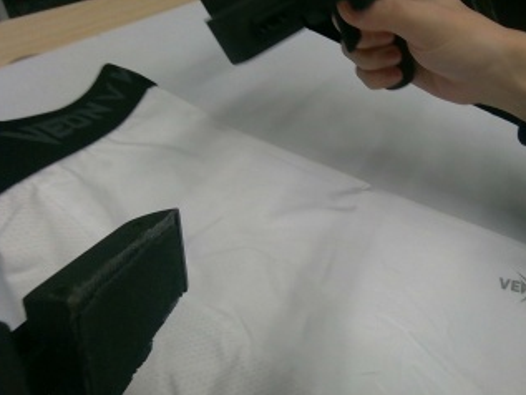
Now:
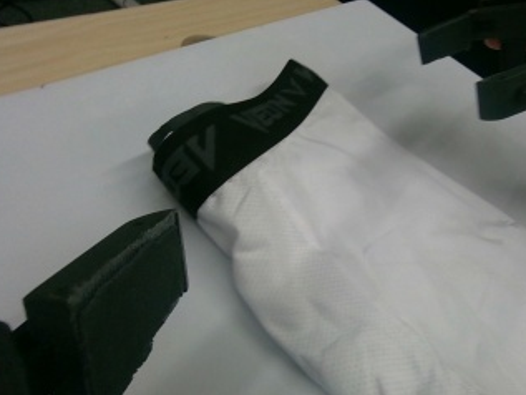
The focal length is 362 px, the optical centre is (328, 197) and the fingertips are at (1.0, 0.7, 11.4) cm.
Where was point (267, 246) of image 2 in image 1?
[43, 263]
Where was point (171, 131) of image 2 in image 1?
out of view
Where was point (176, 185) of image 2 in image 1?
out of view
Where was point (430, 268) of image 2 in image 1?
[266, 248]
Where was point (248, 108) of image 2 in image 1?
[36, 122]
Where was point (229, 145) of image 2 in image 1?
out of view
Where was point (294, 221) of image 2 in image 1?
[90, 230]
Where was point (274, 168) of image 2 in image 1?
[65, 179]
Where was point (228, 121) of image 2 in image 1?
out of view
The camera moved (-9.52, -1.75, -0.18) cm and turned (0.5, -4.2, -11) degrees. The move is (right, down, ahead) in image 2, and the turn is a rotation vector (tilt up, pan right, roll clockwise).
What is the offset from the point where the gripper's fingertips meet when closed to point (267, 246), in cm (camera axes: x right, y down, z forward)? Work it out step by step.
In image 1: (43, 263)
Lens distortion: small
With the camera's turn undone = (43, 263) rotated by (-0.5, 4.2, 11) degrees = (76, 212)
Parallax in x = 76 - 267 = -191 px
Pixels from centre = 76 - 328 = -252 px
Depth = (focal length · move right - pixels from centre · move ahead) / parallax = (362 · (-9.52) - (-252) · (-0.18)) / (-191) = (-3446.24 - 45.36) / (-191) = -3491.6 / (-191) = 18.3 cm
Right of the camera = (x - centre x) · depth / focal length = (267 - 328) · 18.3 / 362 = -3.1 cm
Down from the camera = (y - centre y) · depth / focal length = (246 - 197) · 18.3 / 362 = 2.5 cm
Offset = (right, down, depth) - fingertips = (-3.1, 2.5, 18.3) - (1.0, 0.7, 11.4) = (-4.1, 1.8, 6.9) cm
Between the fingers? no
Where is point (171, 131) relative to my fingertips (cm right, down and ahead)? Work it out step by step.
In image 1: out of view, so can't triangulate
Estimated depth ≈ 18.7 cm
Right of the camera = (x - centre x) · depth / focal length = (171 - 328) · 18.7 / 362 = -8.1 cm
Down from the camera = (y - centre y) · depth / focal length = (131 - 197) · 18.7 / 362 = -3.4 cm
Offset = (right, down, depth) - fingertips = (-8.1, -3.4, 18.7) - (1.0, 0.7, 11.4) = (-9.1, -4.1, 7.3) cm
Between the fingers? no
